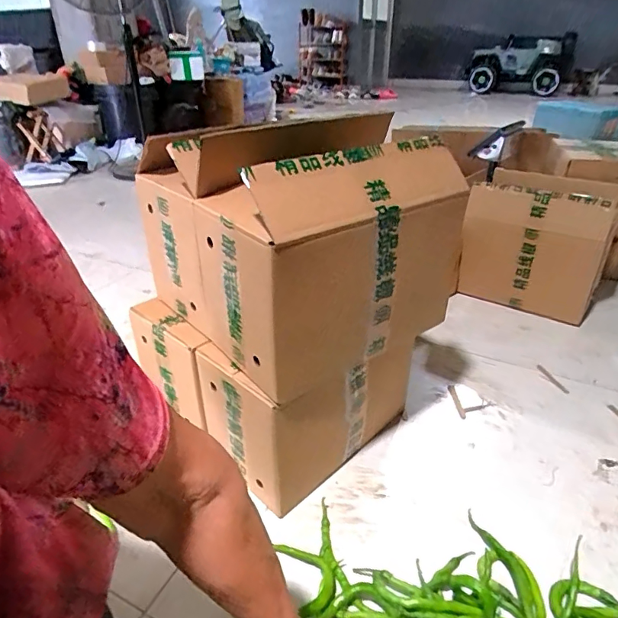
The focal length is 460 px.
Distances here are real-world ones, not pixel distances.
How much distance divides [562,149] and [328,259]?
1.520 m

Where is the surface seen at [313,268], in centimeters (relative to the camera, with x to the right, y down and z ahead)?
(0.6, -4.8, 55.7)

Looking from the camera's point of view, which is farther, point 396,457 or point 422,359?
point 422,359

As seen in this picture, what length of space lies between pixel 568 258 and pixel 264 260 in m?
1.112

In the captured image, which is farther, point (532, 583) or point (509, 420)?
point (509, 420)

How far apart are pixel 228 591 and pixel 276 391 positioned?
27.8 cm

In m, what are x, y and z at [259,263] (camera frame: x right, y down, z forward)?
(-0.057, -0.053, 0.540)

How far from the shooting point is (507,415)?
958 mm

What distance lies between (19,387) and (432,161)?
61.3cm

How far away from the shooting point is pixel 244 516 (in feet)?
1.205

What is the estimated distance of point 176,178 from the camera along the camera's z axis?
0.696 meters

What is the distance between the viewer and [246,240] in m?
0.547

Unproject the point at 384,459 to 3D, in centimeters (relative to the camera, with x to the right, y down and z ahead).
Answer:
(13.8, 27.6, 84.9)

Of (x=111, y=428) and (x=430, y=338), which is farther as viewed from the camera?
(x=430, y=338)

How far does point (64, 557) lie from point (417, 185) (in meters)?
0.565

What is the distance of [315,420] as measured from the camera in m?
0.676

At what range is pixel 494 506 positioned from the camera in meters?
0.763

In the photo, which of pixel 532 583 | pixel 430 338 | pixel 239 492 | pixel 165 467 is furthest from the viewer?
pixel 430 338

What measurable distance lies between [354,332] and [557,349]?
0.749 meters

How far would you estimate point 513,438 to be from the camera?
906 millimetres

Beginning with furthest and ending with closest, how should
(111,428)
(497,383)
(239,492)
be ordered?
(497,383)
(239,492)
(111,428)

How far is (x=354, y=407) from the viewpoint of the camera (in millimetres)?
781

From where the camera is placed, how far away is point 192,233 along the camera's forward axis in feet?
2.192
